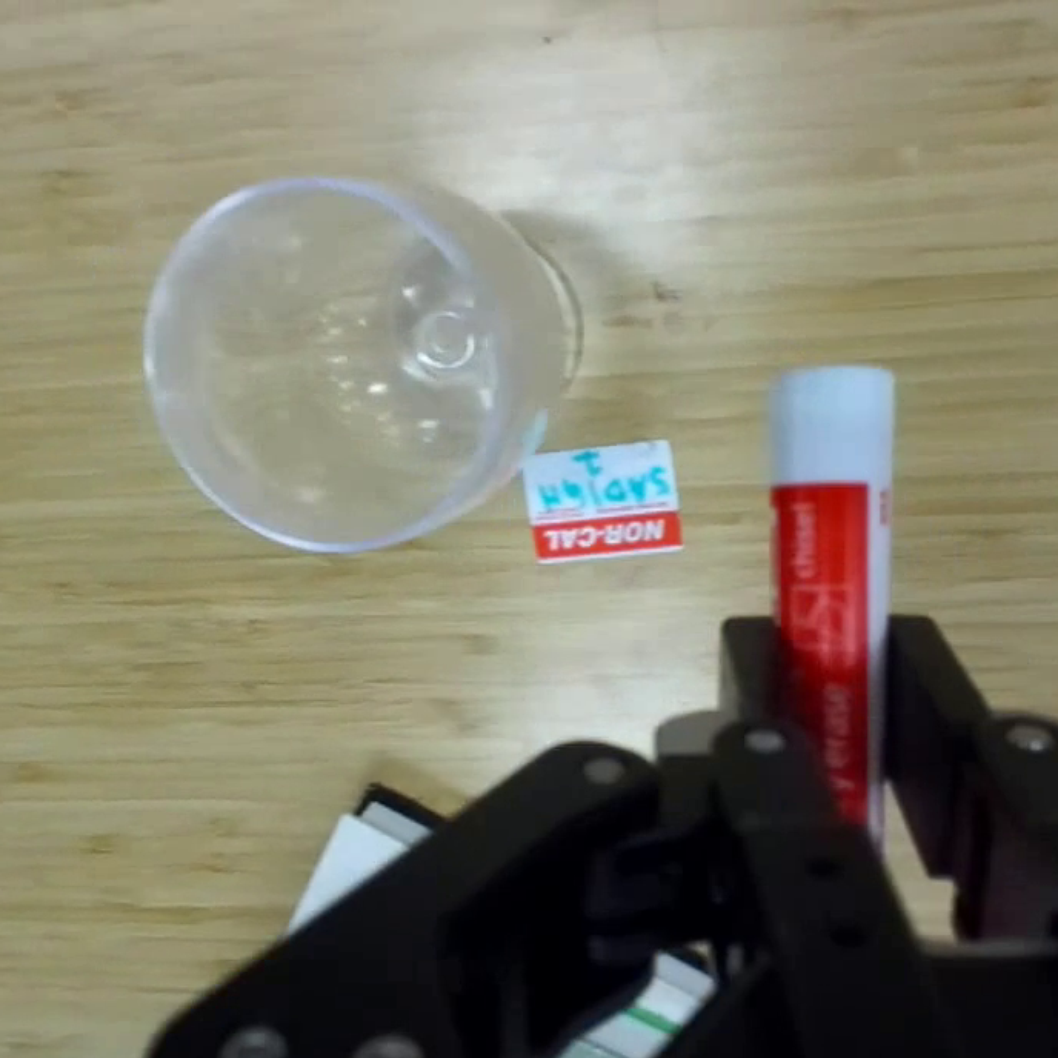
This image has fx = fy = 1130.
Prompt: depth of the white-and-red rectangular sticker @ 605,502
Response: 38.1 centimeters.

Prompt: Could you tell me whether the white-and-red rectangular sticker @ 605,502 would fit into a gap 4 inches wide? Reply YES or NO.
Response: YES.

